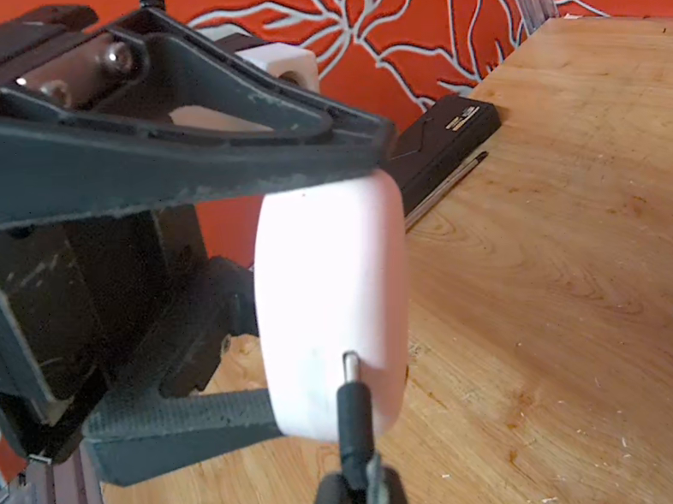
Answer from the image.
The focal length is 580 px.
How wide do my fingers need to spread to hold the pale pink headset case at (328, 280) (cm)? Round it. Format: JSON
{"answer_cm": 3}
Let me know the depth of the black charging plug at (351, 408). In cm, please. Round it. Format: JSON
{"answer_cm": 10}
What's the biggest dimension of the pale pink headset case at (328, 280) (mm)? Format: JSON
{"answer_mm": 49}
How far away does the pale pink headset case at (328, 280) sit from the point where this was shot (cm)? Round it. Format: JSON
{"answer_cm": 11}
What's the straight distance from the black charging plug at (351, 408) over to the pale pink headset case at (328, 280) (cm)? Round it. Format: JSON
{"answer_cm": 2}
